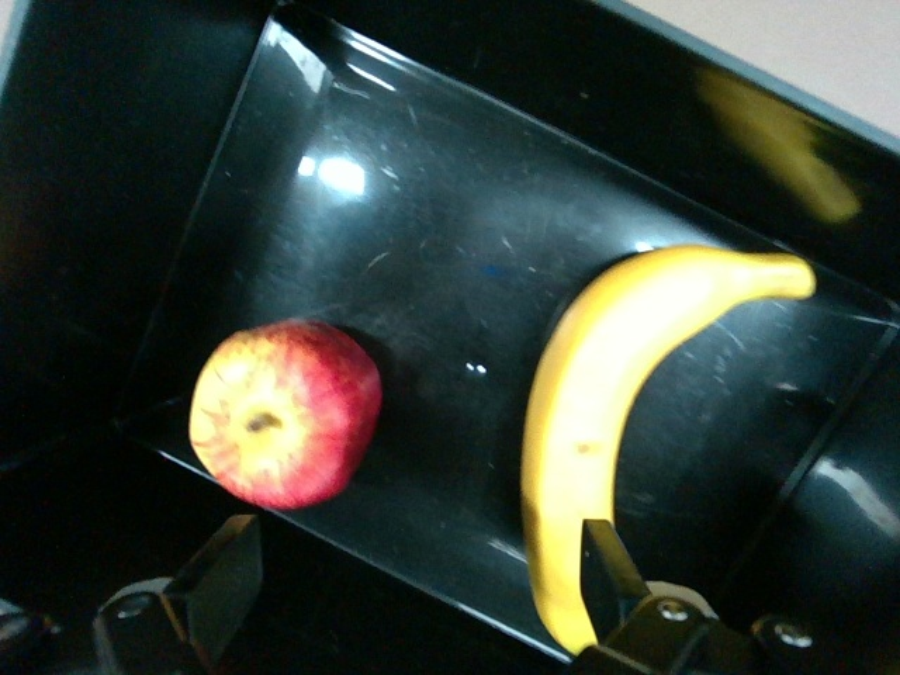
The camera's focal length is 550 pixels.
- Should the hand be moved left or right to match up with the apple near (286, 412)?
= left
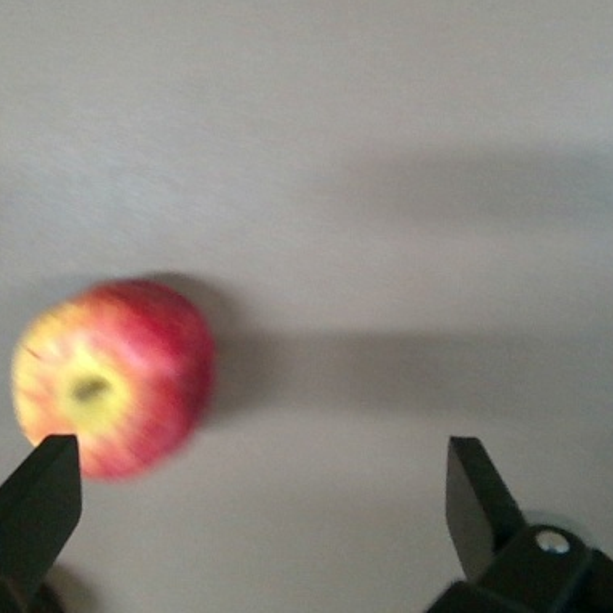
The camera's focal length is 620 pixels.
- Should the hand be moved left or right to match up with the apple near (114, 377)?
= left
